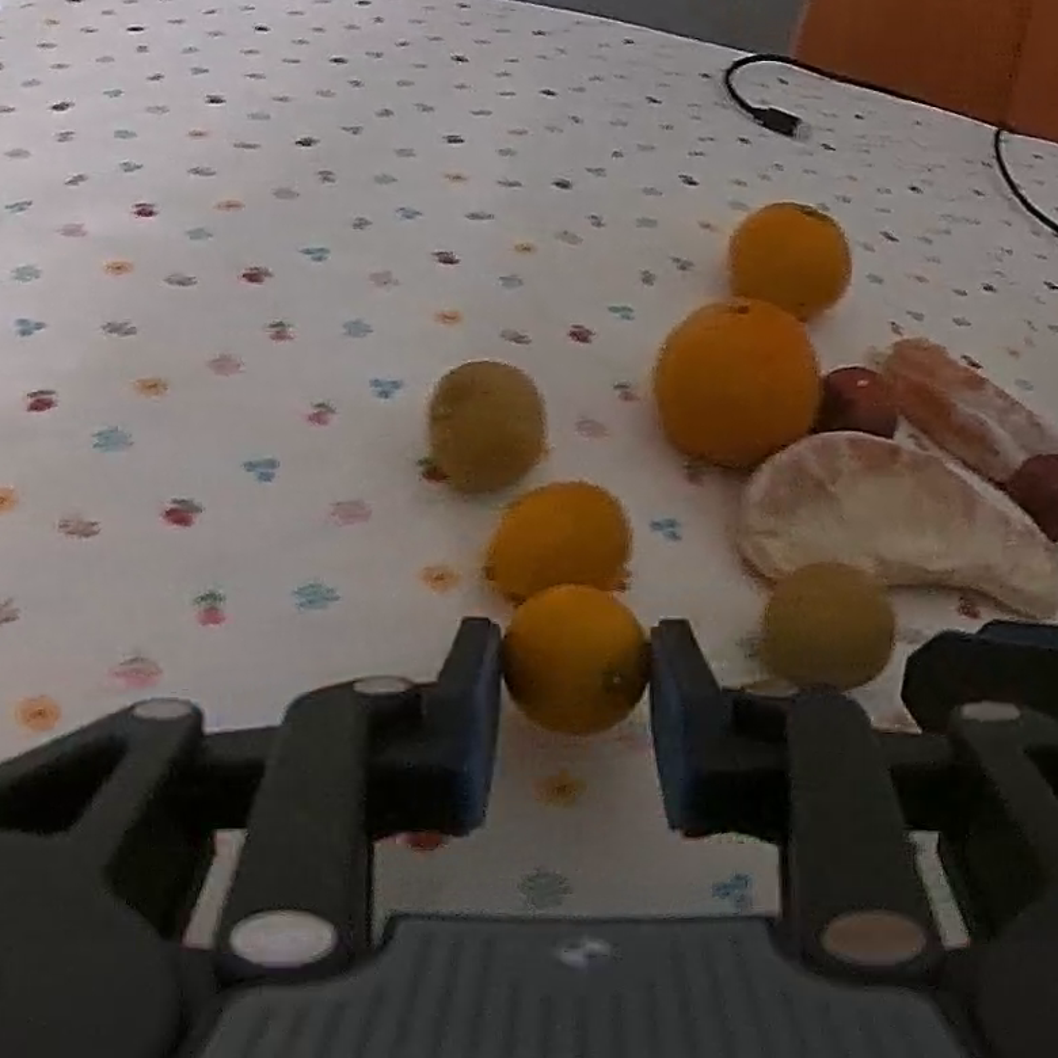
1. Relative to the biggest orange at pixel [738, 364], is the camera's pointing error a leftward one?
Yes.
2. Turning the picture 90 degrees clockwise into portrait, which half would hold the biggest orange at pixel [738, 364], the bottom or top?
Bottom.
